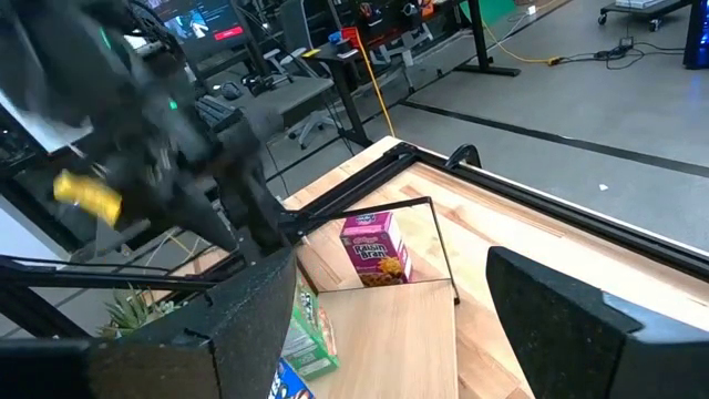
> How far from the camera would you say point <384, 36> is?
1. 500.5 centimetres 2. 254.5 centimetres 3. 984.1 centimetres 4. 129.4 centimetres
2.
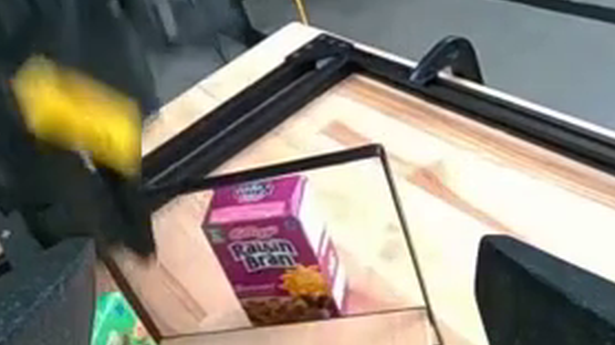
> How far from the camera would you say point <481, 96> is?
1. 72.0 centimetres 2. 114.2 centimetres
1.
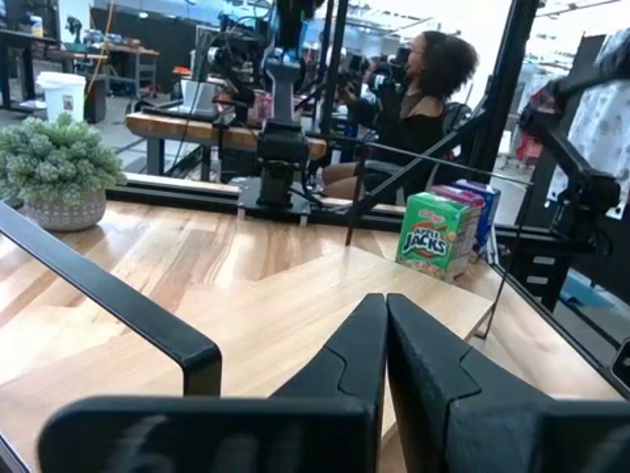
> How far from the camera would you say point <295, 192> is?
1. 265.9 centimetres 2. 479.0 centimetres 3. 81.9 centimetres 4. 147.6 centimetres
3.
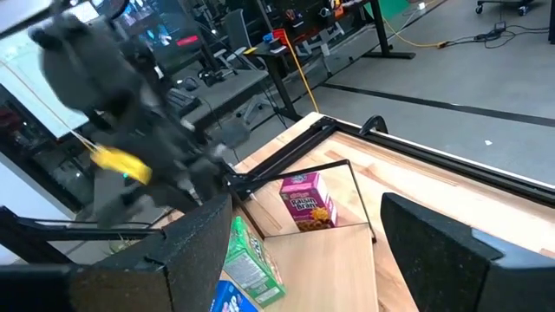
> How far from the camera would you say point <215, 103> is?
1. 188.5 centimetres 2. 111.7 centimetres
2.
